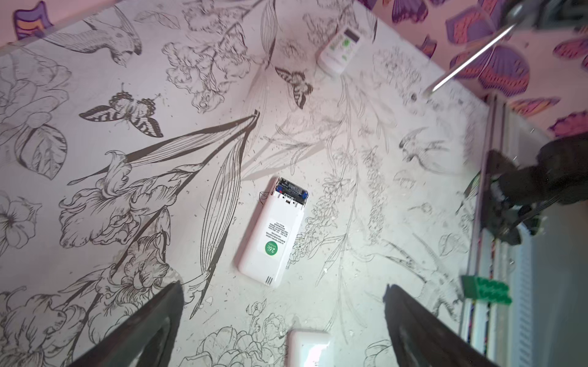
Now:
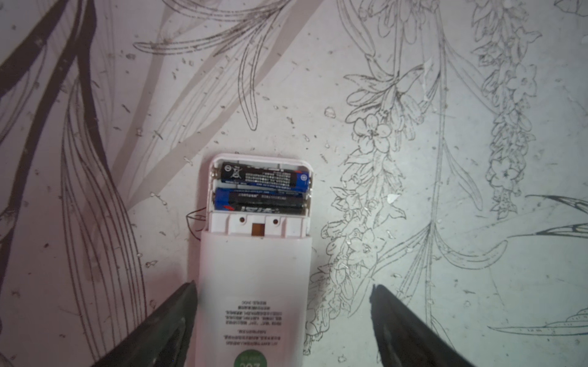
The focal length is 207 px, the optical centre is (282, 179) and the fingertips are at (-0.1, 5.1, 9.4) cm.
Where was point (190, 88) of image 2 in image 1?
[275, 154]
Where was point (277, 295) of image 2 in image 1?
[288, 225]
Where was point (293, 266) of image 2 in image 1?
[296, 218]
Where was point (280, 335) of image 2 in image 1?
[285, 240]
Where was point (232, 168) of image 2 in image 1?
[285, 180]
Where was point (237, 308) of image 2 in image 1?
[273, 224]
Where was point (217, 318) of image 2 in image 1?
[265, 224]
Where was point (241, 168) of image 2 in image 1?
[288, 181]
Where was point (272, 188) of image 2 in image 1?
[295, 192]
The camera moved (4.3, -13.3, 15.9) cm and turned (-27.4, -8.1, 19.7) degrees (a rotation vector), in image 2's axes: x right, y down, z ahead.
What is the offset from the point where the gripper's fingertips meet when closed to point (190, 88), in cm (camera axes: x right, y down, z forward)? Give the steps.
Same point in image 1: (275, 154)
Lens distortion: small
Without the rotation = (275, 154) rotated by (27.4, 8.1, -19.7) degrees = (277, 39)
Parallax in x = 277 - 190 = 87 px
Pixels from centre = 277 - 282 = -5 px
Depth = (focal length * move right - pixels from centre * move ahead) / parallax = (207 * 4.3 - (-5) * 15.9) / 87 = (890.1 - (-79.5)) / 87 = 969.6 / 87 = 11.1 cm
Right of the camera ~ -4.9 cm
Down from the camera ~ -4.6 cm
Offset = (right, down, depth) - fingertips = (-4.9, -4.6, 11.1) - (-0.1, 5.1, 9.4) = (-4.8, -9.7, 1.7) cm
Between the fingers? no
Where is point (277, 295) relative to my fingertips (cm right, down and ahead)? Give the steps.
Same point in image 1: (288, 225)
Lens distortion: small
Without the rotation = (288, 225) rotated by (27.4, 8.1, -19.7) degrees = (316, 116)
Parallax in y = 116 - 295 = -179 px
Pixels from centre = 116 - 179 = -63 px
Depth = (focal length * move down - pixels from centre * move ahead) / parallax = (207 * (-13.3) - (-63) * 15.9) / (-179) = (-2753.1 - (-1001.7)) / (-179) = -1751.4 / (-179) = 9.8 cm
Right of the camera ~ -0.3 cm
Down from the camera ~ 5.2 cm
Offset = (right, down, depth) - fingertips = (-0.3, 5.2, 9.8) - (-0.1, 5.1, 9.4) = (-0.2, 0.1, 0.4) cm
Between the fingers? yes
